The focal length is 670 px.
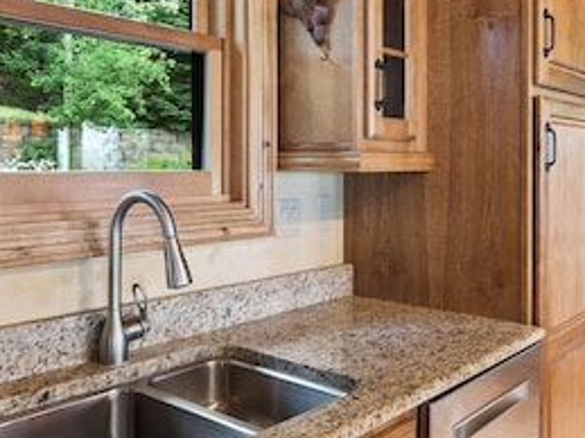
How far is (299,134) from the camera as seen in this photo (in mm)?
1722

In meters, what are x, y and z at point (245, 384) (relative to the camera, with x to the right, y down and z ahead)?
(-0.10, 0.36, 1.49)

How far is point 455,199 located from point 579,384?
71cm

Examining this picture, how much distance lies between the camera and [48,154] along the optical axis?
1423mm

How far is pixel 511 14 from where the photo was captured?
1651 mm

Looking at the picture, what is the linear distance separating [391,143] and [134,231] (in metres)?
0.68

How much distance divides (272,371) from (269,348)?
0.07 metres

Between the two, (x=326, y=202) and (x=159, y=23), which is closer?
(x=159, y=23)

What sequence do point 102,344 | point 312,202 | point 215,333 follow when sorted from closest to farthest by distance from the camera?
1. point 102,344
2. point 215,333
3. point 312,202

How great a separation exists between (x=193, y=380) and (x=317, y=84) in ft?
2.52

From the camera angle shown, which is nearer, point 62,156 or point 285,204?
point 62,156

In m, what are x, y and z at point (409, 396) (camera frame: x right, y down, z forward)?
(0.21, 0.32, 1.25)

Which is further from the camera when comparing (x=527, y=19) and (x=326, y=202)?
(x=326, y=202)

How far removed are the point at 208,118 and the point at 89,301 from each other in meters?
0.56

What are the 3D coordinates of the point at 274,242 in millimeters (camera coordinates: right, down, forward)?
(-51, 60, 1855)

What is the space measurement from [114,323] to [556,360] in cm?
120

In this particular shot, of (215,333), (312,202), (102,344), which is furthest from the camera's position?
(312,202)

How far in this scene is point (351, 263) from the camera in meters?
2.07

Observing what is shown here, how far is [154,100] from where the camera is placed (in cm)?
164

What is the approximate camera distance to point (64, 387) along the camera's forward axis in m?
1.26

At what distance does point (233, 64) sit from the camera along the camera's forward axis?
67.0 inches

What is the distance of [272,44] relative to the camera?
67.5 inches

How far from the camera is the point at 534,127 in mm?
1667
